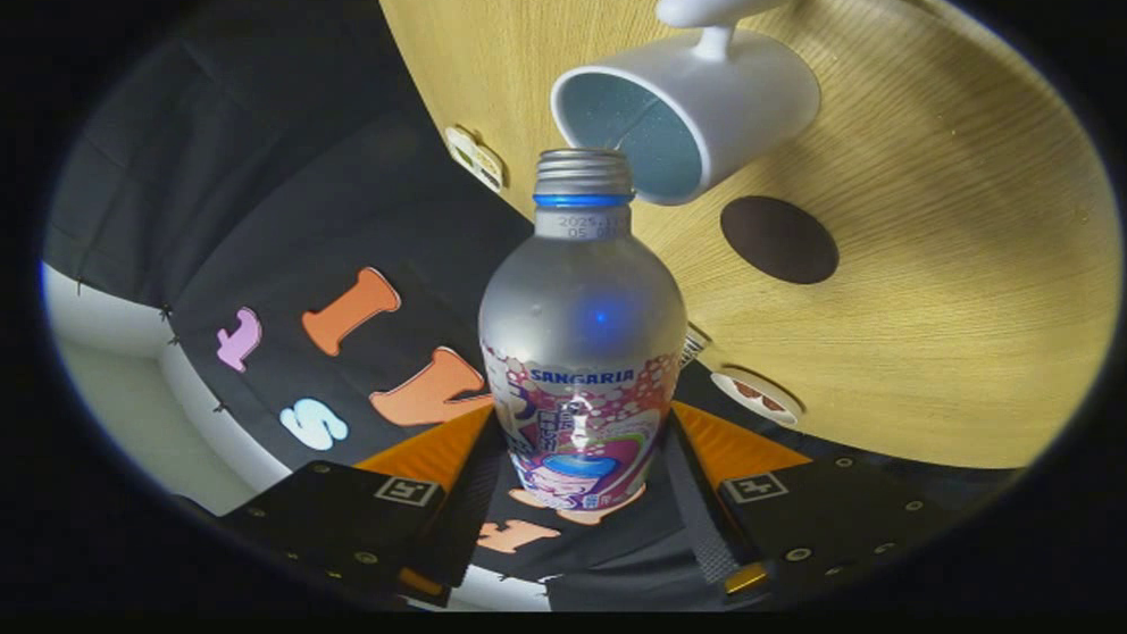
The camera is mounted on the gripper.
the bottle @ (582, 344) width estimate ... 6cm.
camera range to the white cup @ (703, 113) ... 9cm.
the bottle @ (582, 344) compared to the coaster @ (778, 239), nearer ... The bottle.
